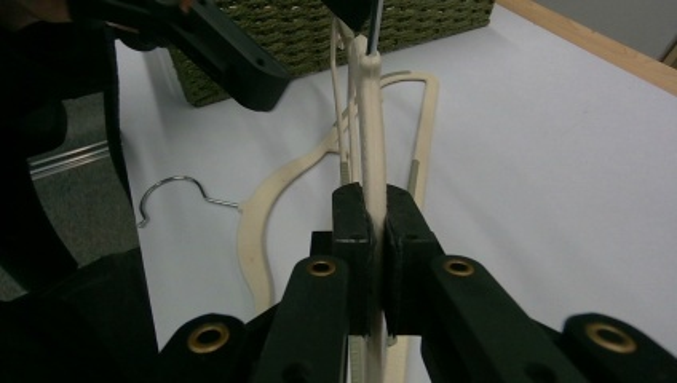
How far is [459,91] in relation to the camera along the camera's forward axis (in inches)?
13.84

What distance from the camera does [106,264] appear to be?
1.274ft

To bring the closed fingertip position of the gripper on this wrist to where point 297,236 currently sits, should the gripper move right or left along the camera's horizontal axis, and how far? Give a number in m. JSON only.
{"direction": "left", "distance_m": 0.037}

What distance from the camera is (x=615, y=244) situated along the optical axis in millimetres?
237

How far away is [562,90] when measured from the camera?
351 millimetres

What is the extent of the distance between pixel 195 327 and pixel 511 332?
0.050m

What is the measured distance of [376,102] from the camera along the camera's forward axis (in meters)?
0.088

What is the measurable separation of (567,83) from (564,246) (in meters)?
0.210

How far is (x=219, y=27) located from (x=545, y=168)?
273 millimetres

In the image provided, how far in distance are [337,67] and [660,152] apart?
1.000 ft

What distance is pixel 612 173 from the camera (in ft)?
0.917

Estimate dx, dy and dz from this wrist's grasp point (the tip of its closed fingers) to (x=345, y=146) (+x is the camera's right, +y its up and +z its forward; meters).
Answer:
(-0.002, 0.045, 0.185)

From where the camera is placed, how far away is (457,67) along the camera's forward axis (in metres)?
0.380

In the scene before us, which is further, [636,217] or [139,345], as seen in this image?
[139,345]

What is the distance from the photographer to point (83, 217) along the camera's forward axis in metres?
1.080

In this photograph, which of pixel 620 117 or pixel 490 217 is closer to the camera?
pixel 490 217

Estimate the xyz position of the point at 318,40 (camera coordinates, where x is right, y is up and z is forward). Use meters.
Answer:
(-0.019, 0.151, 0.348)

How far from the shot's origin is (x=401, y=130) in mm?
315

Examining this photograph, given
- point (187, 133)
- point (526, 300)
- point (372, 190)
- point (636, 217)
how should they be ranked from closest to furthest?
point (372, 190) → point (526, 300) → point (636, 217) → point (187, 133)

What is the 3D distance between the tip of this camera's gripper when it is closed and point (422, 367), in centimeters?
12.5

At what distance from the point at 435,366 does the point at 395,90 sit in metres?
0.319

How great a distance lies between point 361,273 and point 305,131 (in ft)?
0.823

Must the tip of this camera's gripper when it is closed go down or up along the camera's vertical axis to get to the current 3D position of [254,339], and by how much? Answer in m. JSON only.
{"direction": "down", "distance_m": 0.019}

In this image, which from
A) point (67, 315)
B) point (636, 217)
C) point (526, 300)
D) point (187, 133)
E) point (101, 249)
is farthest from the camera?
point (101, 249)

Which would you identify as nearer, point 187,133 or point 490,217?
point 490,217

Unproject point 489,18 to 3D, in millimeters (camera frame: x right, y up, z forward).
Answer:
(189, 216, 430)

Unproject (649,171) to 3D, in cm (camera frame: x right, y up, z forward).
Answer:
(25.3, 1.6, 28.0)
